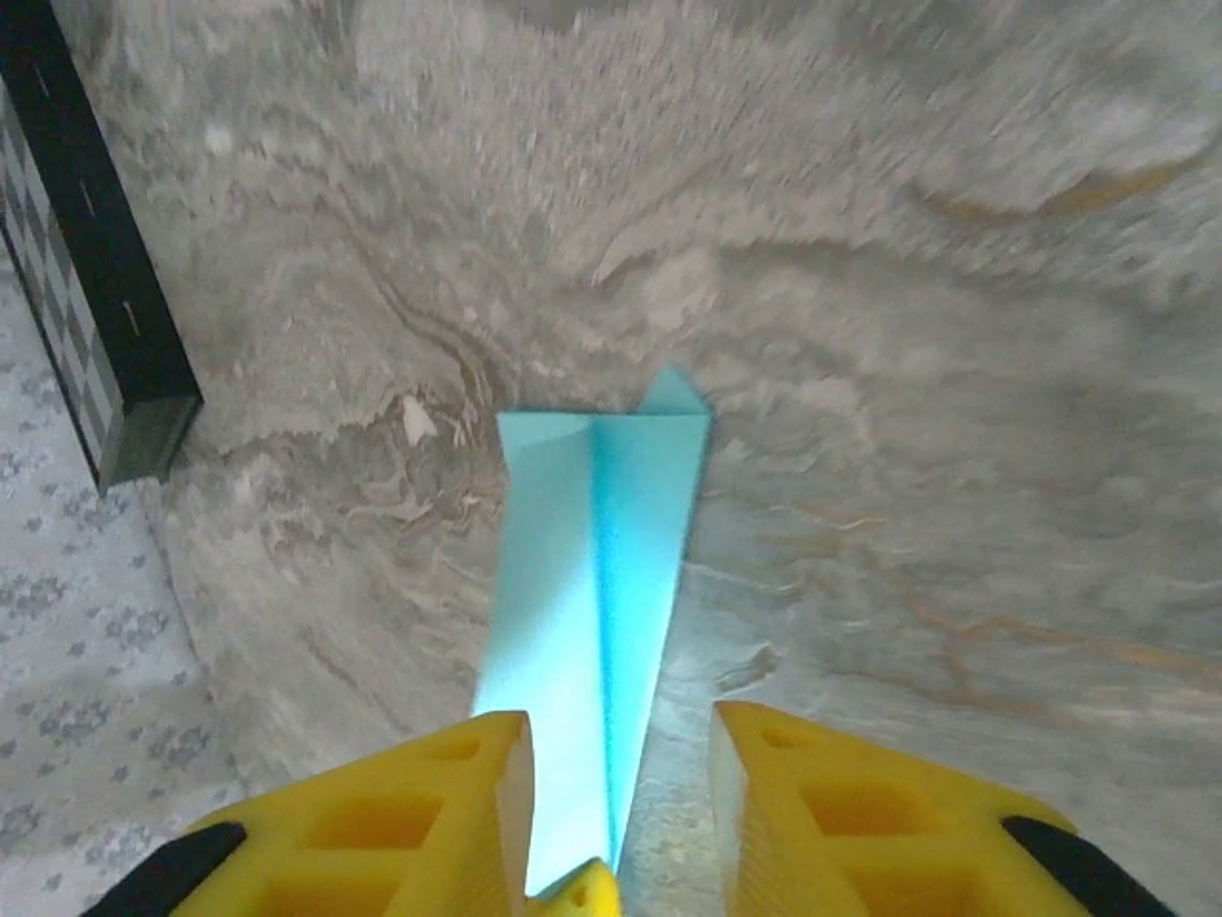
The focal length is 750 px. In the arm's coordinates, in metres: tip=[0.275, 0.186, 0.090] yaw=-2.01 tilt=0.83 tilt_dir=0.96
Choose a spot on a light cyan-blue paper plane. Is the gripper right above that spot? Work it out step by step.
Light cyan-blue paper plane: at (604, 486)
Spot straight below the gripper: (912, 556)
Gap right in the image: about -0.083 m
Gap up in the image: about -0.005 m, ignoring height (the point only appears above the landing spot because of the viewpoint)
Image right, in the arm's axes = (cos(yaw), sin(yaw)) = (cos(-2.01), sin(-2.01)) = (-0.425, -0.905)
Image up, in the arm's axes = (-sin(yaw), cos(yaw)) = (0.905, -0.425)
Move = gap right * image right + gap up * image up = -0.083 * (-0.425, -0.905) + (-0.005) * (0.905, -0.425) = (0.031, 0.077) m
New position = tip + move = (0.275, 0.186) + (0.031, 0.077) = (0.306, 0.263) m
Length of the move = sqrt(0.031^2 + 0.077^2) = 0.083 m
Lined up (within 0.02 m)? 0.083 >= 0.02, so no
